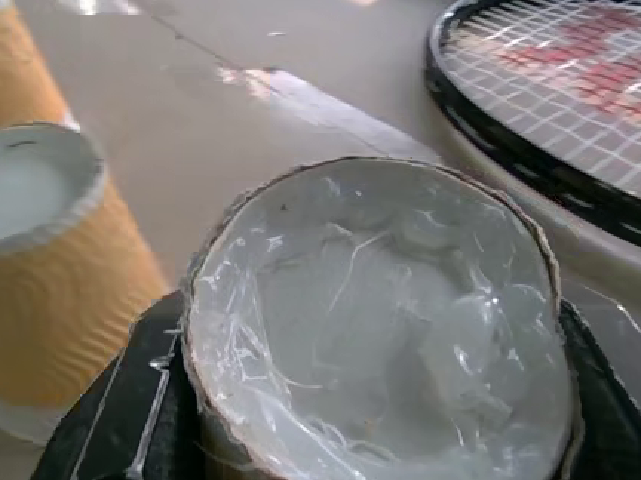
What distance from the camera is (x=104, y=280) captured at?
0.17 m

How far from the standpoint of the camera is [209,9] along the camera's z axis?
42.8cm

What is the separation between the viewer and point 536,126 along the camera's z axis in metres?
0.30

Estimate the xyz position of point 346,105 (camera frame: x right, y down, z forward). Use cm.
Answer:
(1.5, -7.6, 33.0)

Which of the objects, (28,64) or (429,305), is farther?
(28,64)

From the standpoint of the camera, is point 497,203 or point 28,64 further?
point 28,64

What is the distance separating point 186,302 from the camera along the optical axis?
7.3 cm

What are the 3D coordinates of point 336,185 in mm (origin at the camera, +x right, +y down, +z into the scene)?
(2, -8, 85)

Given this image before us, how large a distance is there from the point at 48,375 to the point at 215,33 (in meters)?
0.29

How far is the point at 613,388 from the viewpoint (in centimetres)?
6.6

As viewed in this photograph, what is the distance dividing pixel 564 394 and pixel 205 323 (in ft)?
0.14

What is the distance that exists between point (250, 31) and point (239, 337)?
36.5cm

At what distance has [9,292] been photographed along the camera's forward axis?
15.4 centimetres

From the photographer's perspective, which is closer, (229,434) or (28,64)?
(229,434)

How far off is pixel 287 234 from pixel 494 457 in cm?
3.8

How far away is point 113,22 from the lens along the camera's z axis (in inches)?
16.42

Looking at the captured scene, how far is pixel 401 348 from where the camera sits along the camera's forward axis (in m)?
0.07

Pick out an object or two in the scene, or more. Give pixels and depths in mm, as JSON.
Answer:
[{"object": "held cup", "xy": [377, 348], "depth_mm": 75}]
